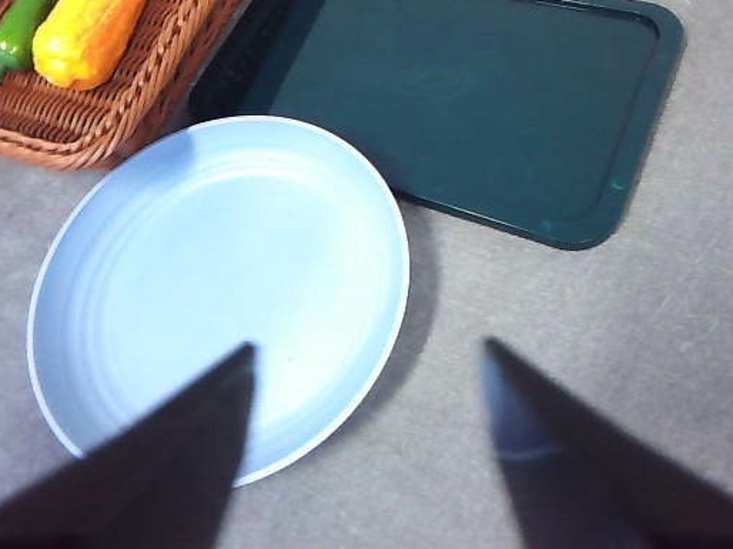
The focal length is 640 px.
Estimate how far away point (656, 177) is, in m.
0.325
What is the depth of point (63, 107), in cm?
41.6
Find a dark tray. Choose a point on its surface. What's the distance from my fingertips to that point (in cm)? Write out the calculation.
Where the fingertips would meet: pixel (373, 359), depth ~ 12.3 cm
Dark tray: pixel (449, 84), depth ~ 37.4 cm
Ahead = object depth - fingertip depth = 37.4 - 12.3 = 25.1 cm
Right of the fingertips ~ 4.7 cm
Down from the fingertips ~ -10.0 cm
Distance = sqrt(ahead**2 + right**2 + down**2) = sqrt(25.1**2 + 4.7**2 + (-10.0)**2) = 27.4 cm
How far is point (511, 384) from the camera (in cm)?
10.0
